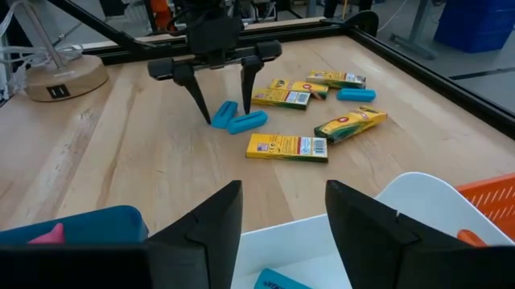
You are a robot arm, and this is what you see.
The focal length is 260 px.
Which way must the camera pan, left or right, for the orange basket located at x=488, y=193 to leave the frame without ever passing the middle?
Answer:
left
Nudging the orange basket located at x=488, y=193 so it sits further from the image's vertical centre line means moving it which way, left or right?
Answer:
right
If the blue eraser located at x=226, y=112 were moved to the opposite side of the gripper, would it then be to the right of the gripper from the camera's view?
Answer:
yes
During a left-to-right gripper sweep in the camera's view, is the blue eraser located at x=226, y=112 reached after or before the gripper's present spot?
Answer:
before
